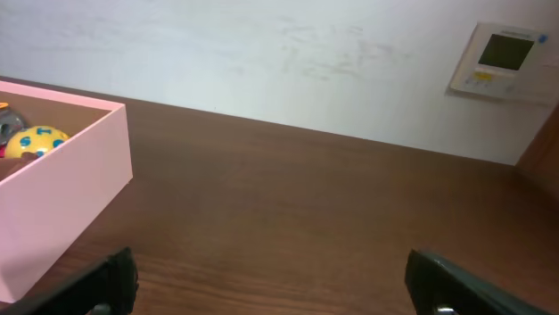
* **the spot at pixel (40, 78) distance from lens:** 59.2 cm
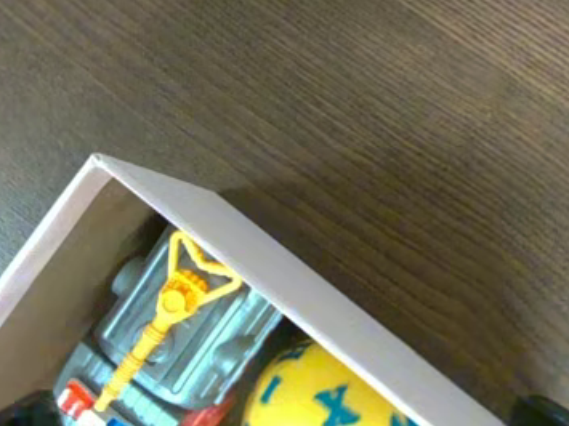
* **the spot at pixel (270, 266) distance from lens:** 15.2 cm
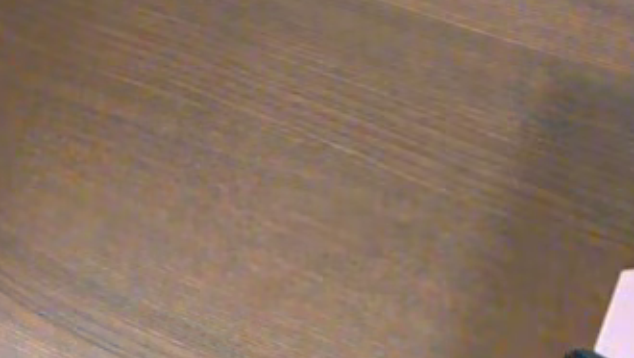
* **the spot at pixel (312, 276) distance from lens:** 37.6 cm
